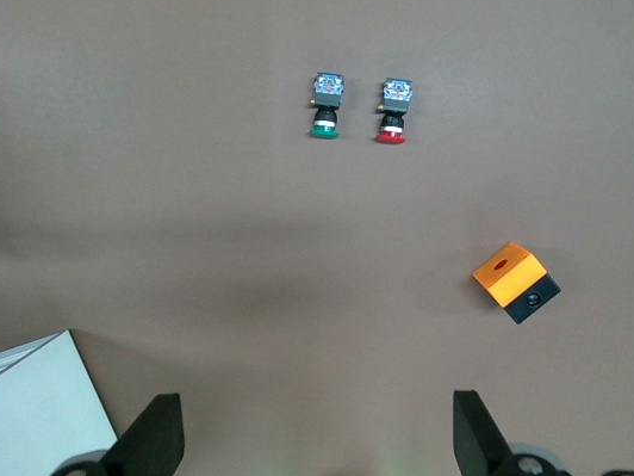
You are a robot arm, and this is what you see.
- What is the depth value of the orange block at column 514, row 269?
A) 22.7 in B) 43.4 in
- A
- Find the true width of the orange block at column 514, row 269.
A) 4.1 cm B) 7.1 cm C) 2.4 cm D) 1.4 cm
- B
